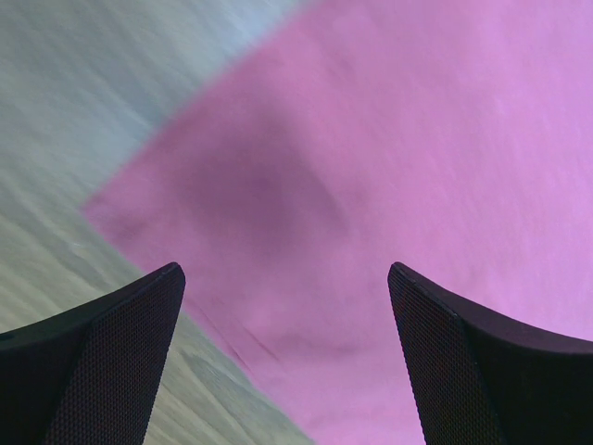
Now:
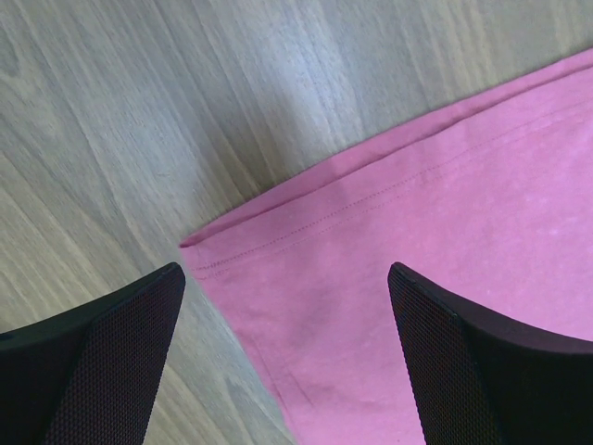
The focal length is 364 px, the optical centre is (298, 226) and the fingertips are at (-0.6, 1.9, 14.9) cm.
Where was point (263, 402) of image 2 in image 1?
[228, 369]
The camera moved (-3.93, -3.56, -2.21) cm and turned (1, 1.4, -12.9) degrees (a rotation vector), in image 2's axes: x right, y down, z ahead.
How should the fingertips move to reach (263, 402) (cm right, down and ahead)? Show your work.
In image 1: (228, 369)
Lens distortion: small
With the camera's turn undone = (228, 369) rotated by (-1, -1.4, 12.9) degrees = (187, 357)
Disparity in x = 187 − 263 = -76 px
Pixels from centre = 187 − 298 = -111 px
Depth = (focal length × move right − pixels from centre × move ahead) ÷ disparity = (364 × (-3.93) − (-111) × (-2.21)) ÷ (-76) = (-1430.52 − 245.31) ÷ (-76) = -1675.83 ÷ (-76) = 22.1 cm
Right of the camera = (x − centre x) × depth ÷ focal length = (263 − 298) × 22.1 ÷ 364 = -2.1 cm
Down from the camera = (y − centre y) × depth ÷ focal length = (402 − 226) × 22.1 ÷ 364 = 10.7 cm
From the fingertips = (right, down, depth) − fingertips = (-2.1, 10.7, 22.1) − (-0.6, 1.9, 14.9) = (-1.5, 8.8, 7.2) cm
Between the fingers? no
